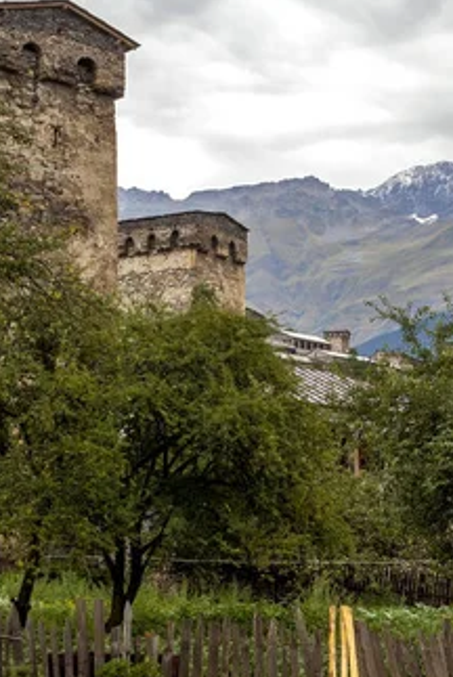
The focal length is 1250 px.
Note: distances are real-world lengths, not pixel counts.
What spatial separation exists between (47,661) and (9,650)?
505 mm

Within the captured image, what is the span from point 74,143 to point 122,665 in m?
17.1

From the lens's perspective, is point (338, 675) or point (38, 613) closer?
point (338, 675)

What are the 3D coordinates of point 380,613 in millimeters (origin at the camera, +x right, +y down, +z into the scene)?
(3047, 5424, 24892)

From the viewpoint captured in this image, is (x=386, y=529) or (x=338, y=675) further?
(x=386, y=529)

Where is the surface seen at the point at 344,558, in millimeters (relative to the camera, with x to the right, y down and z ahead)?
(2693, 4997, 28565)

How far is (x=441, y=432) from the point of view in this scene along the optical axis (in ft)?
62.9

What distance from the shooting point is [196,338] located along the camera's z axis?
19.6 m

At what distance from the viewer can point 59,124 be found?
99.4 ft

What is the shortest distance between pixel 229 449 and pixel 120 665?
423 centimetres

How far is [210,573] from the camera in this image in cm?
2660

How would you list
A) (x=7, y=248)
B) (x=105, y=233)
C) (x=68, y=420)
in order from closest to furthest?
(x=7, y=248)
(x=68, y=420)
(x=105, y=233)

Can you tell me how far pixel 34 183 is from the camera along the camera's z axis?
97.0 ft

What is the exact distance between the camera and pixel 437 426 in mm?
19399

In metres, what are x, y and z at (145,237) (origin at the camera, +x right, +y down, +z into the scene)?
(-3.19, -3.98, 49.13)

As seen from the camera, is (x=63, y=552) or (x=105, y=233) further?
(x=105, y=233)

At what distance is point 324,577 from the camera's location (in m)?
27.7

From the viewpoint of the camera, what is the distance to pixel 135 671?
1615cm

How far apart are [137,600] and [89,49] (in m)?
14.2

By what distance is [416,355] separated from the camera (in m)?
21.1

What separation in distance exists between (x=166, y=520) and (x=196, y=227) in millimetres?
29162

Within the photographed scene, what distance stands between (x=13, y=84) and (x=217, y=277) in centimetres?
1984

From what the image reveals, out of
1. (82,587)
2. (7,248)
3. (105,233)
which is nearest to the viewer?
(7,248)
